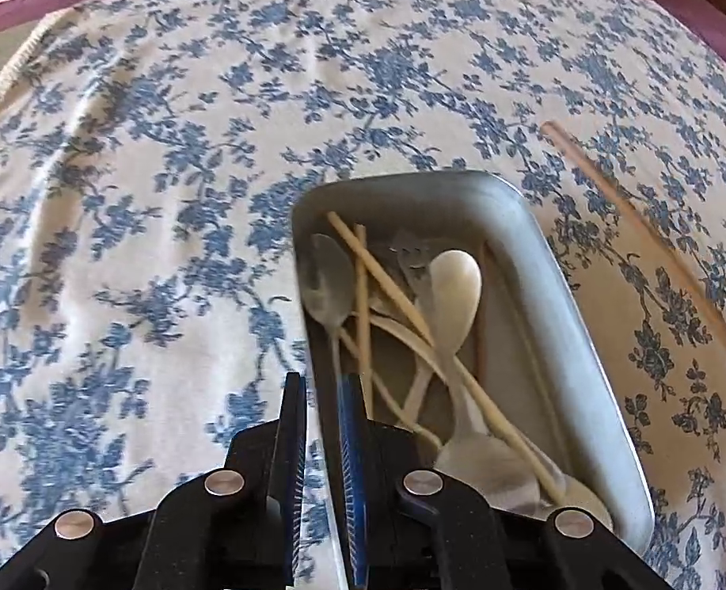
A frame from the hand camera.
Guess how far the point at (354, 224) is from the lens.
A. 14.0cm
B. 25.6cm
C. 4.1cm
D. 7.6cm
B
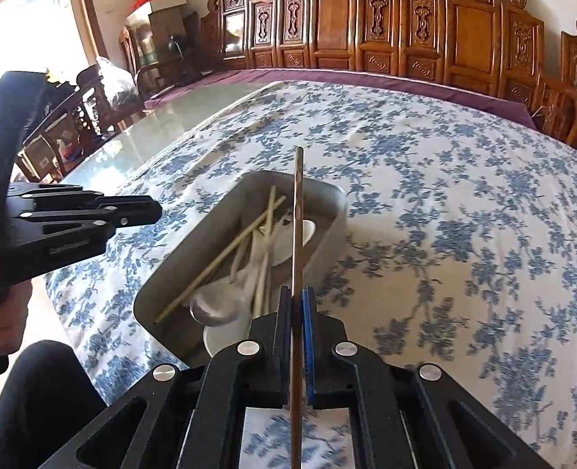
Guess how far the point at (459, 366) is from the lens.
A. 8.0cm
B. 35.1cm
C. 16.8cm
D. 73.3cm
C
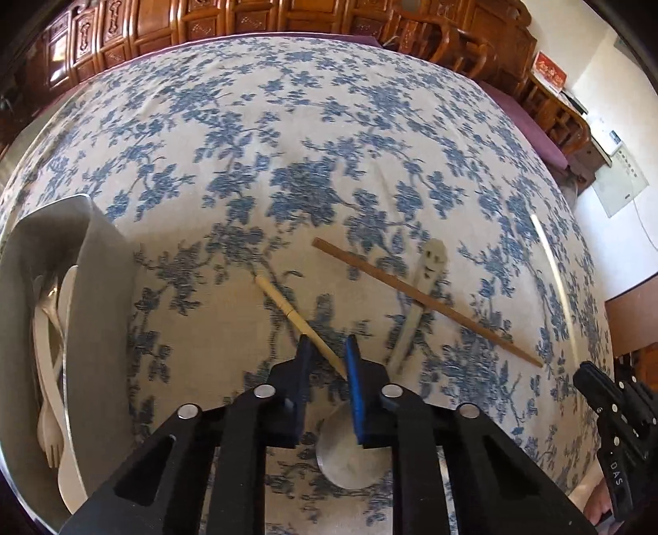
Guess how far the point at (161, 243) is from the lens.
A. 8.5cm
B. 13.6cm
B
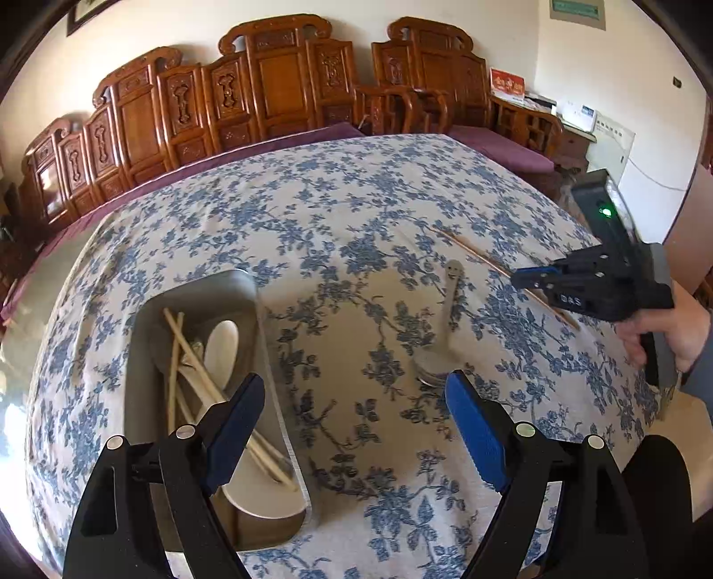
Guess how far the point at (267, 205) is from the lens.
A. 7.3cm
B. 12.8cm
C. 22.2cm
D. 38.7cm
D
